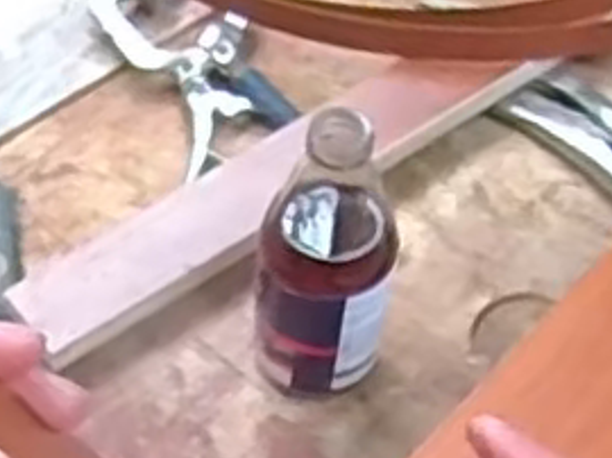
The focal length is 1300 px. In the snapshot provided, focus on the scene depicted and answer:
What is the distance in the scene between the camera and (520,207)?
28.77 inches

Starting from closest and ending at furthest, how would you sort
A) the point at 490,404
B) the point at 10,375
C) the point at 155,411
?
1. the point at 10,375
2. the point at 490,404
3. the point at 155,411

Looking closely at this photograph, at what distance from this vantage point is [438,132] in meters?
0.732

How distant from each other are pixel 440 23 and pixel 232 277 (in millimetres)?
210

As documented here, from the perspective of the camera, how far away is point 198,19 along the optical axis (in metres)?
0.800

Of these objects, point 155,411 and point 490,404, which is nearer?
point 490,404

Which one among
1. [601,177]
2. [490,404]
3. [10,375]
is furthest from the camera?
[601,177]

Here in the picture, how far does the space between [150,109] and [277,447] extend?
0.233 meters

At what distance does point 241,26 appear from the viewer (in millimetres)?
786

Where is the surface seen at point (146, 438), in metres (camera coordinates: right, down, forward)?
(-0.078, 0.102, 0.627)

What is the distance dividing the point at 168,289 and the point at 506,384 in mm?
181

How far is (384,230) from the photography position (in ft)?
1.890

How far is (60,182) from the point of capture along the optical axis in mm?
725

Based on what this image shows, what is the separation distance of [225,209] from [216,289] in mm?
42

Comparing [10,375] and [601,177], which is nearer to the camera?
[10,375]

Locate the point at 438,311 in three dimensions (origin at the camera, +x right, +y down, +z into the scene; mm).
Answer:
(68, 43, 687)

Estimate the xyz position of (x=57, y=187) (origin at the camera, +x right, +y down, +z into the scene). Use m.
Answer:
(-0.139, -0.024, 0.722)

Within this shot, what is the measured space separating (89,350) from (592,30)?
1.128 feet

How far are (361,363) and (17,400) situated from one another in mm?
329

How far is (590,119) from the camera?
2.462ft

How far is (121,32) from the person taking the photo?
0.777 meters

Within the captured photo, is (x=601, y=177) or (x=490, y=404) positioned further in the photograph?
(x=601, y=177)

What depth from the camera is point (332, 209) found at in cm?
56.8
